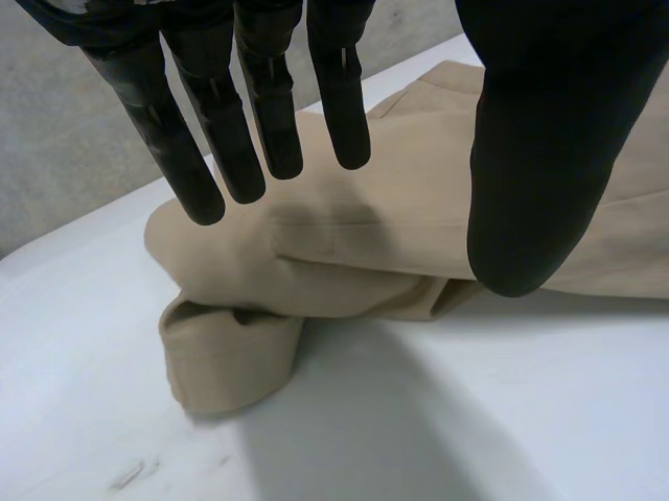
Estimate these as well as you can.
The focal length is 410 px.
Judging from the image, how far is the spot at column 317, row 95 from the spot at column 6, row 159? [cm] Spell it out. forty-nine centimetres
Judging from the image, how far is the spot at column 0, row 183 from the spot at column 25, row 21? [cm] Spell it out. twenty-three centimetres
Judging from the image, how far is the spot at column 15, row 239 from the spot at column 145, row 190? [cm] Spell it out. twenty-two centimetres
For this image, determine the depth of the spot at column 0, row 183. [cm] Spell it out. sixty-one centimetres
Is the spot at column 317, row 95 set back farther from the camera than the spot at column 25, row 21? yes
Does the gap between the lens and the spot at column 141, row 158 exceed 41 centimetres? yes
